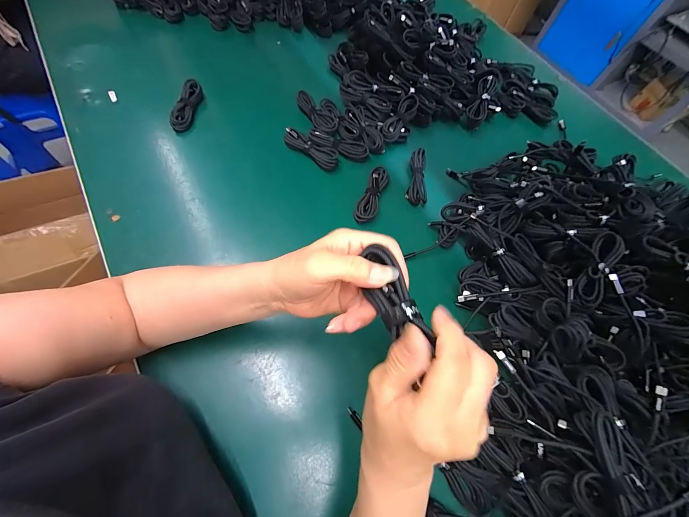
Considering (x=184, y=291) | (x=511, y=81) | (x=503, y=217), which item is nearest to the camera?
(x=184, y=291)

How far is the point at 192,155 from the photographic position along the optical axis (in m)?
0.534

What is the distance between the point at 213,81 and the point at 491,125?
59.4 cm

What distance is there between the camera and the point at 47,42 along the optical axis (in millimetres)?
582

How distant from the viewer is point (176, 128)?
0.523 m

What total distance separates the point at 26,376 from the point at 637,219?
0.649 meters

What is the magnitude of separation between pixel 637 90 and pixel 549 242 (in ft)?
6.852

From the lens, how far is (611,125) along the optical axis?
0.630 m

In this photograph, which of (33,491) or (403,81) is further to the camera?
(403,81)

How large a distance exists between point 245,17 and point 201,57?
0.143 meters

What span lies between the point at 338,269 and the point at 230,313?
135mm

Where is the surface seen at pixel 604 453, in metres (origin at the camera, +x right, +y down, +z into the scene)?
(0.234, 0.176, 0.269)

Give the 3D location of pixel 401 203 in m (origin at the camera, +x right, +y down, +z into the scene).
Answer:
(0.098, -0.095, 0.517)

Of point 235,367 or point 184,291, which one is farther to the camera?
point 235,367

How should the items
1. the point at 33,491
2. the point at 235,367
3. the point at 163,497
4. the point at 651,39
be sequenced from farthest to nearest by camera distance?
the point at 651,39 → the point at 235,367 → the point at 163,497 → the point at 33,491

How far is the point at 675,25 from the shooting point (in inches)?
54.79

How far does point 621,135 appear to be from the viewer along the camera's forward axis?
2.017 ft

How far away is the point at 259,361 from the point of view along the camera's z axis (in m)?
0.380

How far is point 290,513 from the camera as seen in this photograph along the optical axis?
317 millimetres

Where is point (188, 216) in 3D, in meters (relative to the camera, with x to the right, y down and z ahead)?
(-0.239, -0.064, 0.459)

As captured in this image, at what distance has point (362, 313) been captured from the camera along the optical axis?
227mm

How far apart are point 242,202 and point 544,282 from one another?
1.780 feet

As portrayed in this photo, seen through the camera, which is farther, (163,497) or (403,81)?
(403,81)
